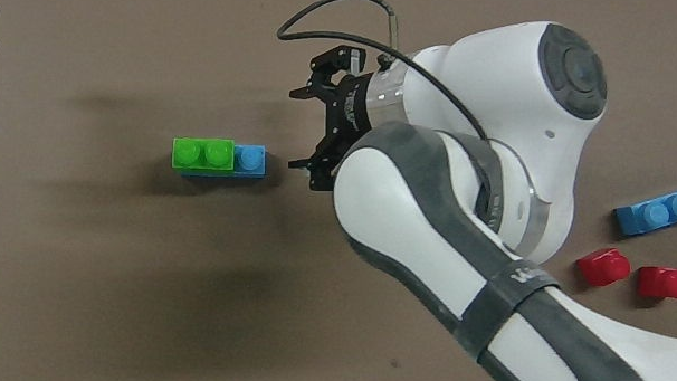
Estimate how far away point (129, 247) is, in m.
0.85
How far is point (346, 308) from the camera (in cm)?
84.2
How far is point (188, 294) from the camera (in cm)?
84.5
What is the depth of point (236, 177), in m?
0.85
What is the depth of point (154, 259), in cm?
84.9
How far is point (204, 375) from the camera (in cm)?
83.2
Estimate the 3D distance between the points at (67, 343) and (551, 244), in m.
0.53
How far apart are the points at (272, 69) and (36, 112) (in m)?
0.27
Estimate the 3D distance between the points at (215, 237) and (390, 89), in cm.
31.0
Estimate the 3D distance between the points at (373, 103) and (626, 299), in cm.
42.3
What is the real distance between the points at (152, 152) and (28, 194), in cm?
14.6
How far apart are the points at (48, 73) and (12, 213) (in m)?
0.17
